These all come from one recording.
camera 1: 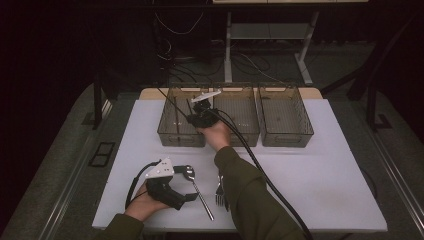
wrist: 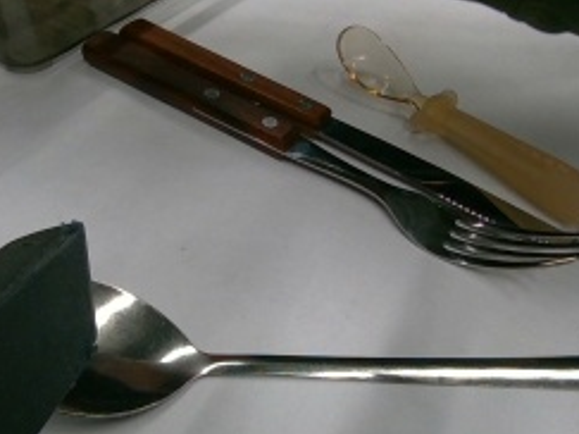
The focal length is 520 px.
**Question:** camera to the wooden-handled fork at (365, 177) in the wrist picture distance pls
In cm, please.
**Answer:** 18.9 centimeters.

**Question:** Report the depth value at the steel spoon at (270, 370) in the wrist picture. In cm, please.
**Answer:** 14.1 centimeters.

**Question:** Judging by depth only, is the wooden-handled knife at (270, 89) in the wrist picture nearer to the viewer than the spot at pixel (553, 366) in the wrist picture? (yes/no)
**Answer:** No.

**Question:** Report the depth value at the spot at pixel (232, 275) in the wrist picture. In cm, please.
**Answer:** 16.0 centimeters.

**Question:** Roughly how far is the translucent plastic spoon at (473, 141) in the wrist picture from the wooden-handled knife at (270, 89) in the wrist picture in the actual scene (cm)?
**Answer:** 8.3 centimeters.

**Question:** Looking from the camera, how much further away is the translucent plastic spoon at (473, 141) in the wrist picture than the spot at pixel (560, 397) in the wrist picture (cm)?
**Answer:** 5.6 centimeters.

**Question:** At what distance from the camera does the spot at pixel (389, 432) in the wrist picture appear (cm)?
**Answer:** 13.5 centimeters.

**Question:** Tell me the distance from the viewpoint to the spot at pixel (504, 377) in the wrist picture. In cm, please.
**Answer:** 14.8 centimeters.

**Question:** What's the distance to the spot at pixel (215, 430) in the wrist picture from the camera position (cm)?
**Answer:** 13.0 centimeters.

